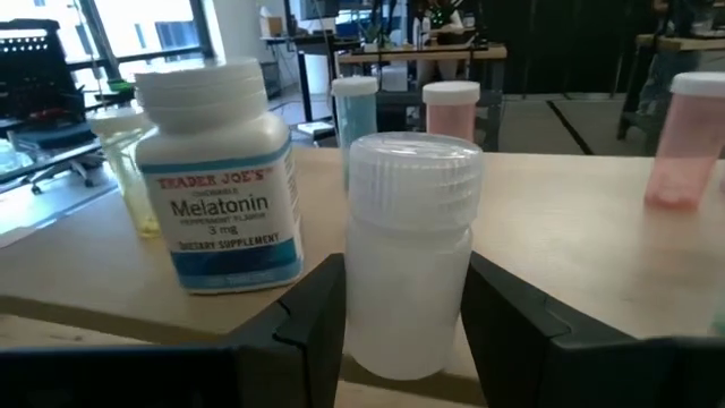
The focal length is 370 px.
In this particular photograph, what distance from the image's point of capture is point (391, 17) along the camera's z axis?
318.2 centimetres

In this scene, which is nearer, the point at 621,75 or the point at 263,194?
the point at 263,194

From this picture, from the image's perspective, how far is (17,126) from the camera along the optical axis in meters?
1.666

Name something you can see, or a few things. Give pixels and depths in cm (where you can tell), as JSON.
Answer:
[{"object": "clear white-capped bottle", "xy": [409, 261]}, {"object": "blue-tinted bottle", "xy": [356, 108], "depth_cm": 21.1}, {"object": "white Melatonin bottle", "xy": [221, 180], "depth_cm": 12.1}]

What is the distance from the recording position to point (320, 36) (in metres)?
3.199

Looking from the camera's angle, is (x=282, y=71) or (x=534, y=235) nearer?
(x=534, y=235)

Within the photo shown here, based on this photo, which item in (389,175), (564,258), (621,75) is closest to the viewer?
(389,175)

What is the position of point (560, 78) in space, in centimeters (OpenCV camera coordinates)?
(217.9, -144.3, 418.1)

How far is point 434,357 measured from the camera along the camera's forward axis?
9.9cm

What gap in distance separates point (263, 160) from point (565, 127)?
153.86 inches

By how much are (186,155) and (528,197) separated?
173mm

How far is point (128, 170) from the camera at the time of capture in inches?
6.72

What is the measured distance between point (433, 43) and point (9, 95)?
262.6 cm

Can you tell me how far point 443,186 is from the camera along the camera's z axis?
78 mm

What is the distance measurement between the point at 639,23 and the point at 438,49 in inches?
99.45

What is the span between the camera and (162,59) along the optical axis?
13.467ft

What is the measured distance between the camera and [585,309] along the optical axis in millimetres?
125

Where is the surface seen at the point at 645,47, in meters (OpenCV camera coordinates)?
(2.247, -1.289, 2.969)
